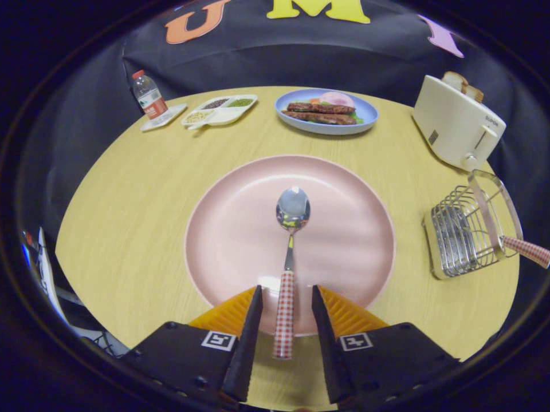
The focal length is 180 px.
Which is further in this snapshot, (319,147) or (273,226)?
(319,147)

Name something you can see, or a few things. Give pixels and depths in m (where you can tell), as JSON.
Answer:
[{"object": "round wooden table", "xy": [137, 218], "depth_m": 0.213}, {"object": "checked handle", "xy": [527, 250]}, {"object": "pink plate", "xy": [240, 228], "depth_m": 0.185}, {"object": "white toaster", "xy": [458, 123]}, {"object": "spoon", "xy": [289, 252], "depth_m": 0.162}, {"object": "small bottle", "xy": [148, 96]}]

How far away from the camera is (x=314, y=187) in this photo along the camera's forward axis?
7.95 inches

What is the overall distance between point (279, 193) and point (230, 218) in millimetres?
62

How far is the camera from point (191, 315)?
13.7cm

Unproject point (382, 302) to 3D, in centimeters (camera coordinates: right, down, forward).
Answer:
(9.7, 10.3, 12.6)

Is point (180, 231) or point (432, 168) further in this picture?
point (432, 168)

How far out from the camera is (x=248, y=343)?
6.8 centimetres

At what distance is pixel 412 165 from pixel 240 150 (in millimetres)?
270

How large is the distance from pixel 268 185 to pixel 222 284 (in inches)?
5.14

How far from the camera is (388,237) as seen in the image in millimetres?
148

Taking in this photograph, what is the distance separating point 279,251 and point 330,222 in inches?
2.38

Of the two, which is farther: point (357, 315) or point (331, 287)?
point (331, 287)

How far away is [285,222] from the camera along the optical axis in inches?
7.16

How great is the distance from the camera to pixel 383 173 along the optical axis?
0.711 ft

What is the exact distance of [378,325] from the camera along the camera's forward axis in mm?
69

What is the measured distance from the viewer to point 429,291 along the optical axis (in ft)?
0.392

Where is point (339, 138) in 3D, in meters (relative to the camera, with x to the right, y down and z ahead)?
(0.102, -0.126, 0.267)
